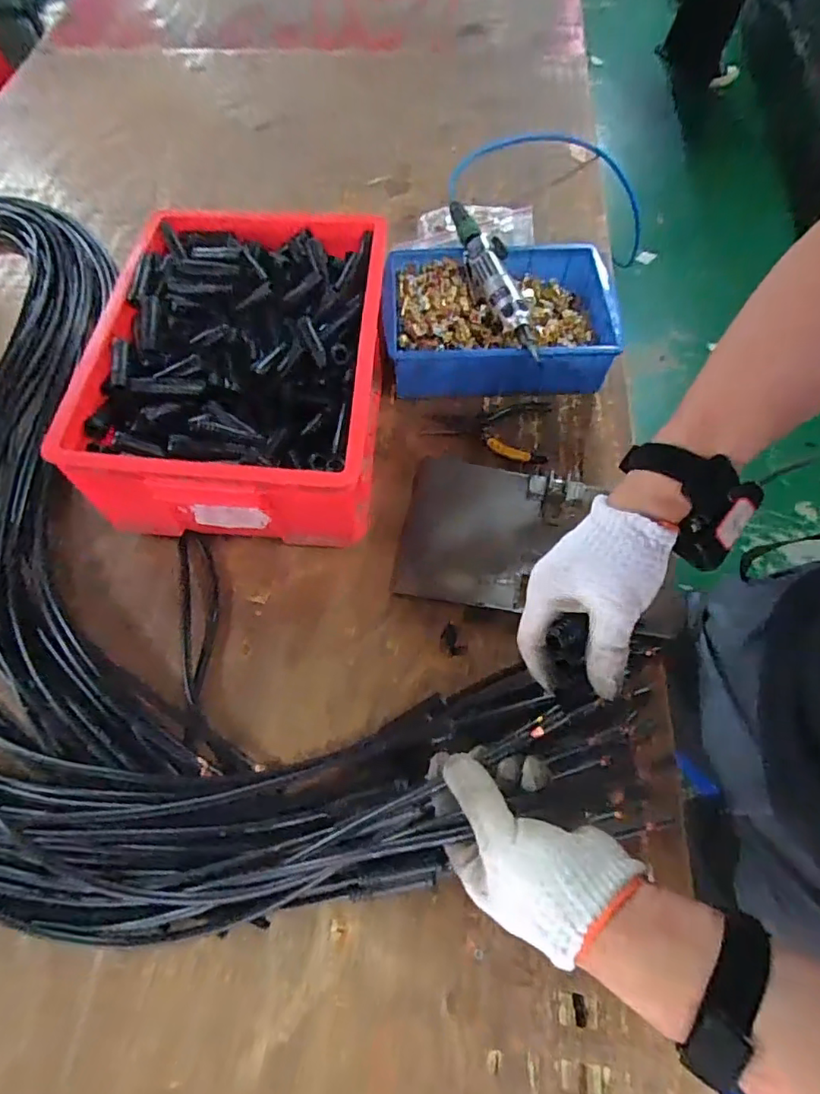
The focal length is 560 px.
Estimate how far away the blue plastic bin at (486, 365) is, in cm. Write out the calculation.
Edges: (382, 323), (619, 315)
Real span parallel to the image plane ≈ 32.7 cm
Apparent span = √((619 − 382)² + (323 − 315)²) = 237 px
Distance from the camera = focal length × real span ÷ apparent span = 560 × 32.7 ÷ 237 = 77.3 cm
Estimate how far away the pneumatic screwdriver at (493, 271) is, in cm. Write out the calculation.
Edges: (451, 203), (536, 360)
Real span parallel to the image plane ≈ 23.5 cm
Apparent span = √((536 − 451)² + (360 − 203)²) = 179 px
Distance from the camera = focal length × real span ÷ apparent span = 560 × 23.5 ÷ 179 = 73.5 cm
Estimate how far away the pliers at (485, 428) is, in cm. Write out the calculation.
Edges: (421, 433), (551, 402)
Real span parallel to the image plane ≈ 17.3 cm
Apparent span = √((551 − 421)² + (433 − 402)²) = 134 px
Distance from the camera = focal length × real span ÷ apparent span = 560 × 17.3 ÷ 134 = 72.3 cm
